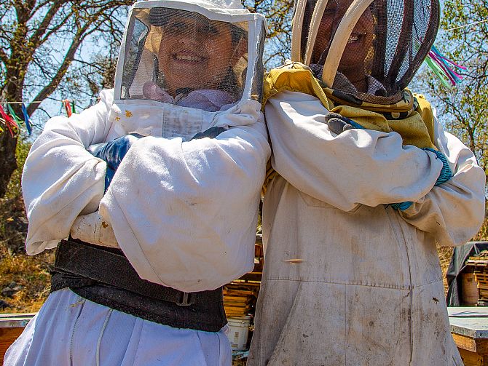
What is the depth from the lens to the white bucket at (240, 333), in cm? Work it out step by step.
Opposite edges: (238, 317), (238, 351)
Real size parallel to the image plane: about 35.0 cm
Apparent size = 351 - 317 = 34 px
Focal length: about 590 px
Distance = focal length * real size / apparent size = 590 * 35.0 / 34 = 607.4 cm
